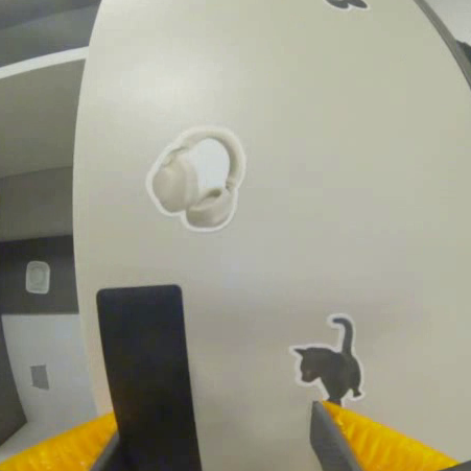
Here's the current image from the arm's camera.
The side of the image the headphone sticker at pixel (192, 198) must move toward to reach the black cat sticker at pixel (327, 363) is the right.
The way the headphone sticker at pixel (192, 198) must go, vertically in the frame, to land at the black cat sticker at pixel (327, 363) is down.
